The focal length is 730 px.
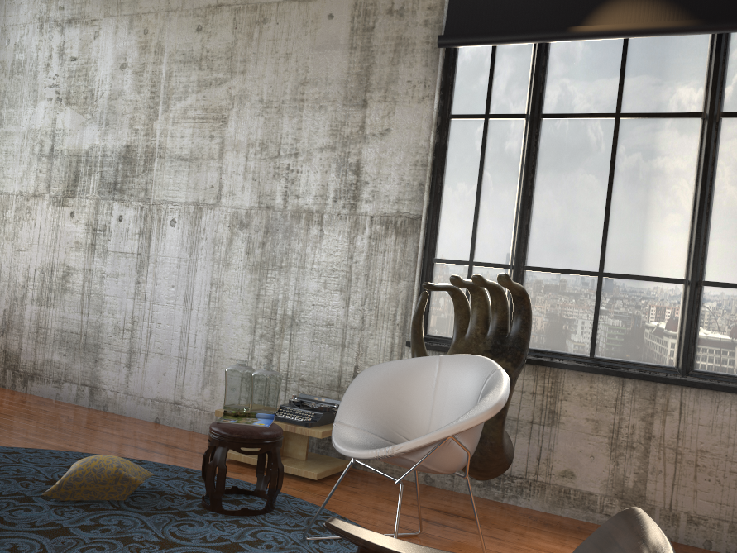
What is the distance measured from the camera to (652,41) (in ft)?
15.3

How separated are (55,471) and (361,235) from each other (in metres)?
2.56

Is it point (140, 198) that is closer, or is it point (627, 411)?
point (627, 411)

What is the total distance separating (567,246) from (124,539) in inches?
125

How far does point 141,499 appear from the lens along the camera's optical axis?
13.5 feet

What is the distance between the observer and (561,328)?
4818mm

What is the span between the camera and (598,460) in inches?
179

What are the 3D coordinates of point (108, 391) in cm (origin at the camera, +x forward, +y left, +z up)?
(646, 227, -101)

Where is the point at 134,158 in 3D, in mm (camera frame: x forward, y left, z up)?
(6486, 2045, 1033)

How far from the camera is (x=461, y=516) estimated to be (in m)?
4.42

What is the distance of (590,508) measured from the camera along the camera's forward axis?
456 cm

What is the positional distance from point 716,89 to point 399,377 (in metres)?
2.63

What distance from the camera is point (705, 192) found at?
444 centimetres

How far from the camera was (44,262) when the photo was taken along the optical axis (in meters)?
6.92

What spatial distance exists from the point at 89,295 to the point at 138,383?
0.97 metres

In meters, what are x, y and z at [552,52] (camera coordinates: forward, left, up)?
(4.97, -1.24, 1.52)

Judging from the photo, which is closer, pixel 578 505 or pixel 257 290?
pixel 578 505

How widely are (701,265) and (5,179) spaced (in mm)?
6284

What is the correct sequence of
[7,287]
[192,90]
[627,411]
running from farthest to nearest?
[7,287]
[192,90]
[627,411]

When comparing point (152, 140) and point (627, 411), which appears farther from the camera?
point (152, 140)

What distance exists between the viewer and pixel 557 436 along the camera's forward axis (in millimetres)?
4680

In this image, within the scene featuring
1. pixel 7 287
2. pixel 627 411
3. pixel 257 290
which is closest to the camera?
pixel 627 411

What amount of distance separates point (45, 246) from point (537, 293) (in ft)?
15.2
